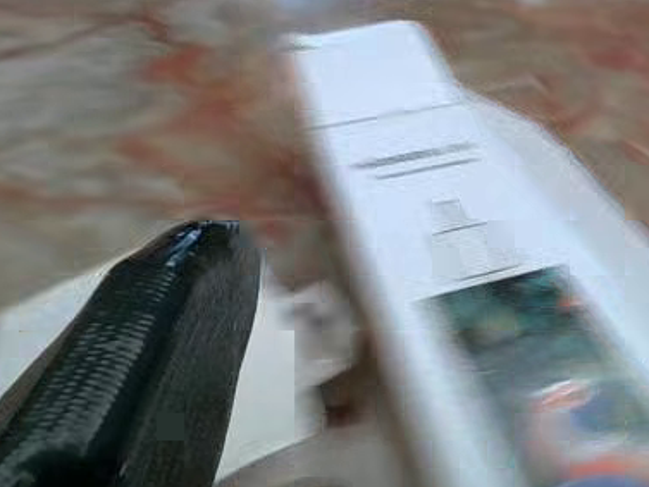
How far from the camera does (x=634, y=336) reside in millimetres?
158

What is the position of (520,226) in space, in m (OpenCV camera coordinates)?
(0.057, -0.005, 0.198)

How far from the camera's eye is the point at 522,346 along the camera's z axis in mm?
161

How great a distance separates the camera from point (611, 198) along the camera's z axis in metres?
0.26

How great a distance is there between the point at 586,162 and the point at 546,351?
0.504 feet

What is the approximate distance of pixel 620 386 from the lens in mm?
148

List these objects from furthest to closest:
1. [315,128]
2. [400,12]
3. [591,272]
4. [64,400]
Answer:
[400,12] > [315,128] > [591,272] > [64,400]

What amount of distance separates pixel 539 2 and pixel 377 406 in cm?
35.7

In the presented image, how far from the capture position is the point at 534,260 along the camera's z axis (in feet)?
0.61

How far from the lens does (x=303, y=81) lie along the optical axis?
28.4 cm

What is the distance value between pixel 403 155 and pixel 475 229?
0.05 meters

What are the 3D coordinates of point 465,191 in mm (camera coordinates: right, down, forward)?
(45, -16, 216)

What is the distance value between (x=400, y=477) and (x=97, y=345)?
0.427ft

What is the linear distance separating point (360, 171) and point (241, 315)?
13.9 centimetres

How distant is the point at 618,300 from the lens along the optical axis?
169 mm

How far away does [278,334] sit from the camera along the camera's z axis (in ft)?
0.64

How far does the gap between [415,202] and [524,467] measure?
0.10 m

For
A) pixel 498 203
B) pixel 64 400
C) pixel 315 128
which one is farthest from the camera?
pixel 315 128

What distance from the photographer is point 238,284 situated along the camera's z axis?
0.326ft

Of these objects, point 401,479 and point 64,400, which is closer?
point 64,400

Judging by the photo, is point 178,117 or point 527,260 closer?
point 527,260

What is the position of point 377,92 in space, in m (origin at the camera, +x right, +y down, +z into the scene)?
(0.021, -0.061, 0.274)
